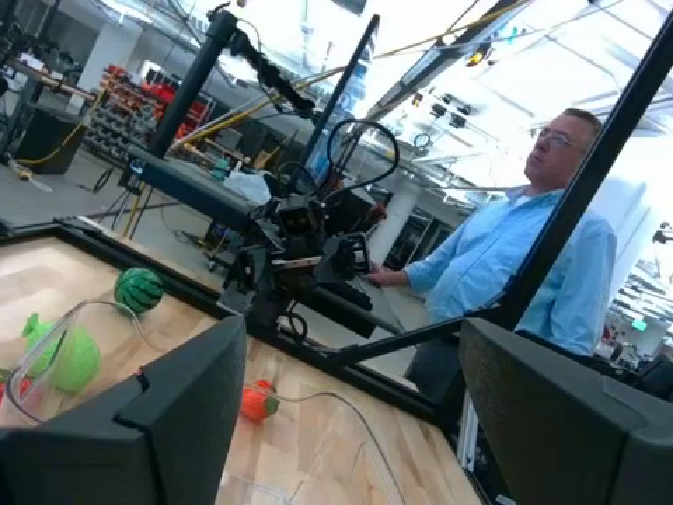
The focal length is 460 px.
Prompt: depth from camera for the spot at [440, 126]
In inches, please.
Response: Approximately 166.8 in.

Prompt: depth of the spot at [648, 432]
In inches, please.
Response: Close to 2.3 in.

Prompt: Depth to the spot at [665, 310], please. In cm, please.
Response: I'd estimate 336.9 cm.

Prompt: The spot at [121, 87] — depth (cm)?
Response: About 363.8 cm from the camera.

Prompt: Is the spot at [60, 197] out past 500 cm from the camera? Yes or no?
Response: No.

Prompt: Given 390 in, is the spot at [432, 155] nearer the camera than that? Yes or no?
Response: Yes.

